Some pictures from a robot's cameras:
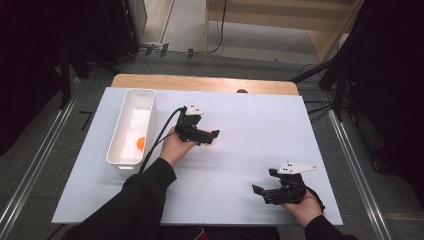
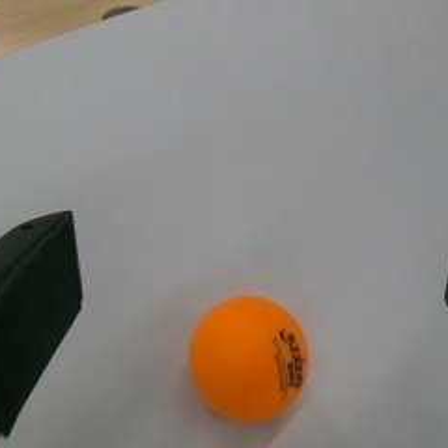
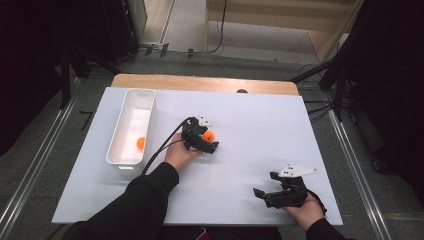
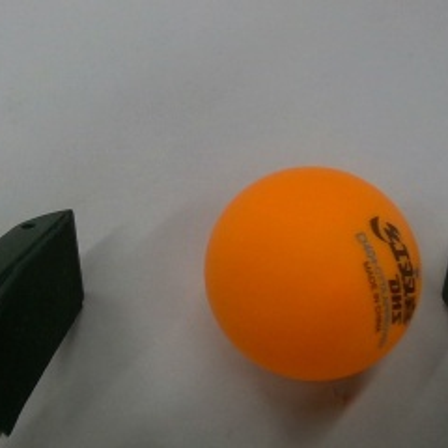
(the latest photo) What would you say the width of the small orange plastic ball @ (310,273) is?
Roughly 0.036 m
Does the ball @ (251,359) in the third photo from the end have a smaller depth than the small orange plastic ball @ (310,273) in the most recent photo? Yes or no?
No
